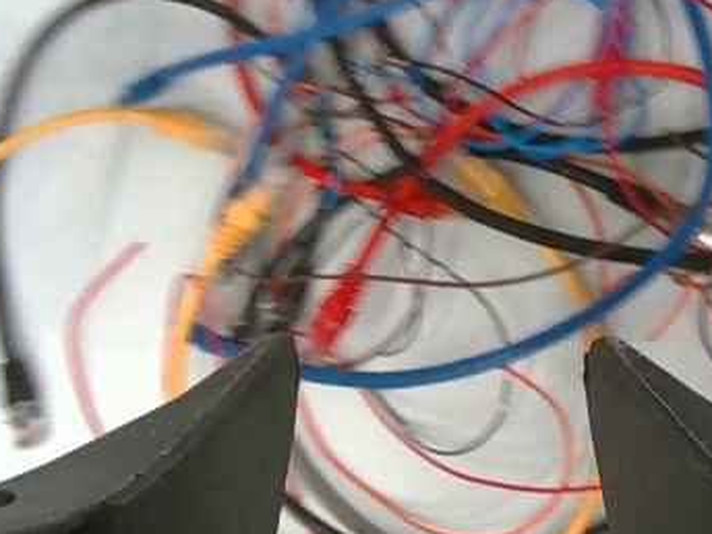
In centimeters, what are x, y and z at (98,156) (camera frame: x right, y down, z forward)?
(-12.3, -5.4, 40.6)

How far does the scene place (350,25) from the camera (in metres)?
0.315

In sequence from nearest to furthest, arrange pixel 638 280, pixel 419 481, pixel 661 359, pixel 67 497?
pixel 67 497
pixel 638 280
pixel 661 359
pixel 419 481

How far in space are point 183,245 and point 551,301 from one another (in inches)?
6.81

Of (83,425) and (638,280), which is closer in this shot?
(638,280)

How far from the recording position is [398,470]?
337 mm

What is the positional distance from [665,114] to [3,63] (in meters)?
0.330

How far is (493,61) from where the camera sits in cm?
32.2

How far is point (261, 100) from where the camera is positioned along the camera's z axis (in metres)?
0.367

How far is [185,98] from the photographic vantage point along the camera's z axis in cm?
38.5

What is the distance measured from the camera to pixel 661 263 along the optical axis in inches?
10.00

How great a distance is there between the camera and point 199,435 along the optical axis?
9.9 cm

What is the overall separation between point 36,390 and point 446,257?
0.223 m

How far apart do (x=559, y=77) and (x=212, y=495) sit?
0.762 ft

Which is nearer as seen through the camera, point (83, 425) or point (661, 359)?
point (661, 359)

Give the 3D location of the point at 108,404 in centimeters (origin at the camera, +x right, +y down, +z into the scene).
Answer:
(-11.6, 6.5, 40.0)

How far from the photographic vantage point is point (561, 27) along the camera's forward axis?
0.312 metres

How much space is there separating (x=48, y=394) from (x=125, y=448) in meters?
0.344

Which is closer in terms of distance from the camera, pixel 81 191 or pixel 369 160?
pixel 369 160

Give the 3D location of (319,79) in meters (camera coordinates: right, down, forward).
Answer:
(-0.015, -0.079, 0.347)

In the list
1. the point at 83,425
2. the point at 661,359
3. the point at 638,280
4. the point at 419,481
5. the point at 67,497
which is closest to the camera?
the point at 67,497

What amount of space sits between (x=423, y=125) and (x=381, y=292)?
2.83 inches

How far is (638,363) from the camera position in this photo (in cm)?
12.2
